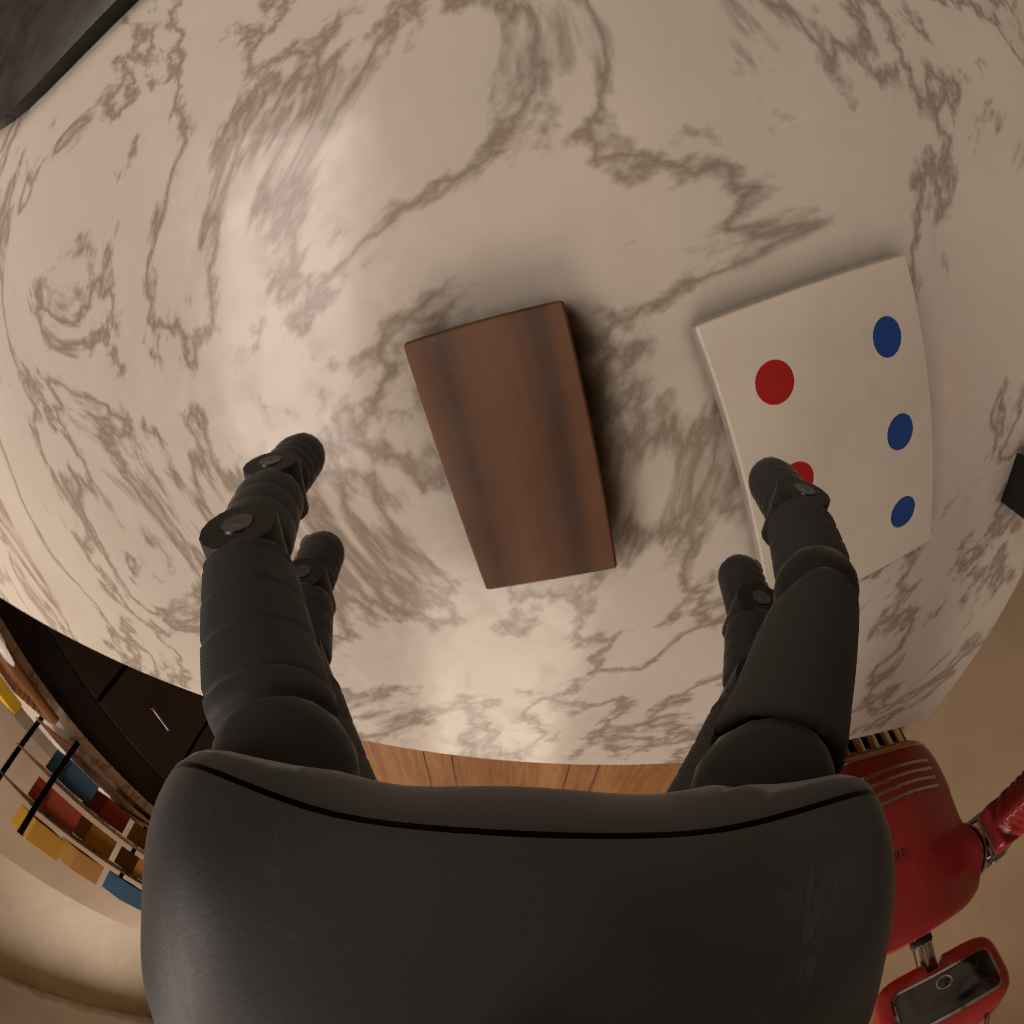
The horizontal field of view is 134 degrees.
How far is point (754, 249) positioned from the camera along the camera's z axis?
182 millimetres

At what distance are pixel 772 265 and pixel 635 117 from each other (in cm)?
10.8

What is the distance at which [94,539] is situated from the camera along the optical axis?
0.325 metres

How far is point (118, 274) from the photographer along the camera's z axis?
0.657 feet

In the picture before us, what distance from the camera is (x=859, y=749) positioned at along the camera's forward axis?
1.604ft

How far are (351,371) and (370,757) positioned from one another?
96.59 inches

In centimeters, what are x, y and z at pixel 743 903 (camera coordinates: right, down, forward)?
(1.7, 2.9, 2.0)

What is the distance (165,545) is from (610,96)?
1.542 ft

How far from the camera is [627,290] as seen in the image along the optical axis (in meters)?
0.202

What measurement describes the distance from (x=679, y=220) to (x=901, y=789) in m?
0.795

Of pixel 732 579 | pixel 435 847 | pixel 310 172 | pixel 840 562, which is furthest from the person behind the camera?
pixel 310 172

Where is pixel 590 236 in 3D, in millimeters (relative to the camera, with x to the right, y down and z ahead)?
(40, -140, 191)

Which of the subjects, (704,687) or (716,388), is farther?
(704,687)

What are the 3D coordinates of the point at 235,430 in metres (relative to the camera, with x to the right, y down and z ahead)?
(-0.189, -0.056, 0.256)

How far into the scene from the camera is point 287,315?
0.717 feet

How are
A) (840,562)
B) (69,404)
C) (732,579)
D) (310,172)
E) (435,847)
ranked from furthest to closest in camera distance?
(69,404)
(310,172)
(732,579)
(840,562)
(435,847)

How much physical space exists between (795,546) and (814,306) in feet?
0.617

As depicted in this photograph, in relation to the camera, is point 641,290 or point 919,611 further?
point 919,611

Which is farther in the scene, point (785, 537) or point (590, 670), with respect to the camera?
point (590, 670)

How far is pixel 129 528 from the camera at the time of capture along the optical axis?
1.015ft

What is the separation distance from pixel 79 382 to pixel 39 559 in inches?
14.66

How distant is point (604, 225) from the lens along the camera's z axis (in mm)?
187

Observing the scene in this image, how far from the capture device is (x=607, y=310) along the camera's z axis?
20.8 cm
